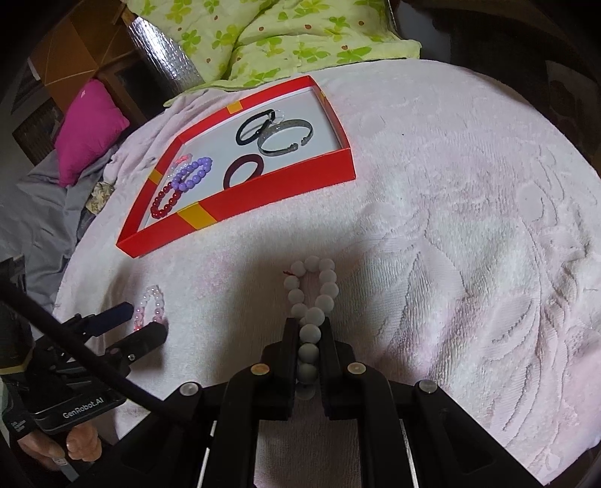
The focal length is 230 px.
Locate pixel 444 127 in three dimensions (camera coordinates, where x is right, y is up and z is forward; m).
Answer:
(0.149, 0.145, 0.179)

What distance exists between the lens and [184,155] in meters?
0.32

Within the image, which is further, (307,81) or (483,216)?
(307,81)

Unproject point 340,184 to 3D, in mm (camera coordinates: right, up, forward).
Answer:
(28, 62, 170)

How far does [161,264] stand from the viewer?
199mm

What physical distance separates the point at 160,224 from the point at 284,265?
0.433ft

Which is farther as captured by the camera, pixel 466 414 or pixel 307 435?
pixel 307 435

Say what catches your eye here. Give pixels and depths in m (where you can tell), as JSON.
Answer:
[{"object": "white bead bracelet", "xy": [313, 262]}, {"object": "red box", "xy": [262, 191], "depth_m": 0.169}]

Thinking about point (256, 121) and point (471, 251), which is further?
point (256, 121)

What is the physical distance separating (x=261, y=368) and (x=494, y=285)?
129 millimetres

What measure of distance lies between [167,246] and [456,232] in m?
0.25

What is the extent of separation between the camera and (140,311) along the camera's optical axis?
0.585 ft

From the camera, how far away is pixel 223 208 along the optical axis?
0.584 feet

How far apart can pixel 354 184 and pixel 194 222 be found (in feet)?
0.46

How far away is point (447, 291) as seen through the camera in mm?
108

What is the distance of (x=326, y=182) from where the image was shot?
0.17m

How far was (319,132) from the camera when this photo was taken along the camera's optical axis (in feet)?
0.70

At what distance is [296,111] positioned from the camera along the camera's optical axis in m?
0.26
